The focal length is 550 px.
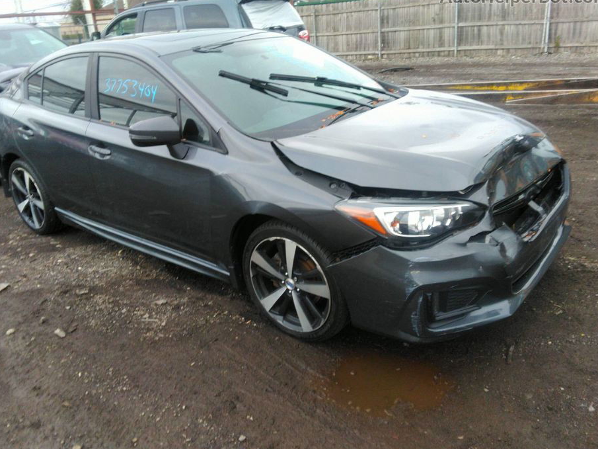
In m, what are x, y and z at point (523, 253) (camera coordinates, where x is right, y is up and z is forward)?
(1.14, -0.15, 2.82)

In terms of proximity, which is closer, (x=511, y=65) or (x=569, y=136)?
(x=569, y=136)

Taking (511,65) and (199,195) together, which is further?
(511,65)

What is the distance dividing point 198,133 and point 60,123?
160 centimetres

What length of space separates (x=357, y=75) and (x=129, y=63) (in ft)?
5.88

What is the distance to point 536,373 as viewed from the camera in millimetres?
2848

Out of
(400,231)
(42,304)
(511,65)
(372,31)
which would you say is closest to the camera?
(400,231)

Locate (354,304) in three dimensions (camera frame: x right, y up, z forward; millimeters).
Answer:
(287, -413, 2860)

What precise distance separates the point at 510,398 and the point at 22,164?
4.37 metres

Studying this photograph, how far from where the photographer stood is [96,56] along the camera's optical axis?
4095 mm

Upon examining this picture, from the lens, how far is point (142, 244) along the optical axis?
400 centimetres

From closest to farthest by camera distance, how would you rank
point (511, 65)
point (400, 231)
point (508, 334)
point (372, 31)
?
point (400, 231) → point (508, 334) → point (511, 65) → point (372, 31)

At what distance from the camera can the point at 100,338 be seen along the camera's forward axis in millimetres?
3532

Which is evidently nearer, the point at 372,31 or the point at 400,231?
the point at 400,231

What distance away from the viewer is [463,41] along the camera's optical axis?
18266 millimetres

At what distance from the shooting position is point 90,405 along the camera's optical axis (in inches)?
115

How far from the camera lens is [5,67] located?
23.0ft

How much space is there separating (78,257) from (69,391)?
1908 millimetres

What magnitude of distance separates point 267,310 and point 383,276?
37.2 inches

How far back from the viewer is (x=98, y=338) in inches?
139

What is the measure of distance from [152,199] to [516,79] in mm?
10873

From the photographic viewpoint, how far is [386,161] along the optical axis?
285 centimetres

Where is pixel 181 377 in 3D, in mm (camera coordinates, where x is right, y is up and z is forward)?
(-656, -851, 3089)
